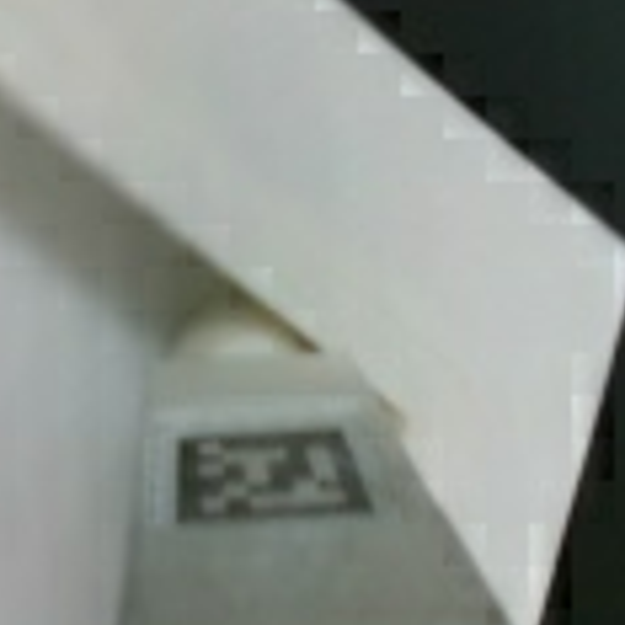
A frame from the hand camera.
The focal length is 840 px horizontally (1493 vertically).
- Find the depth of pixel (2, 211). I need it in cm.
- 14 cm
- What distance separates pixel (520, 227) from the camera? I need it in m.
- 0.13 m
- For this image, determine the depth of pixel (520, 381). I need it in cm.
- 13 cm
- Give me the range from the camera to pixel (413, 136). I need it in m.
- 0.12 m
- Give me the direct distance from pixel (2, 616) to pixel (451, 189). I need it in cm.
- 9 cm
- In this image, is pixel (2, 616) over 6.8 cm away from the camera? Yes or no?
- Yes
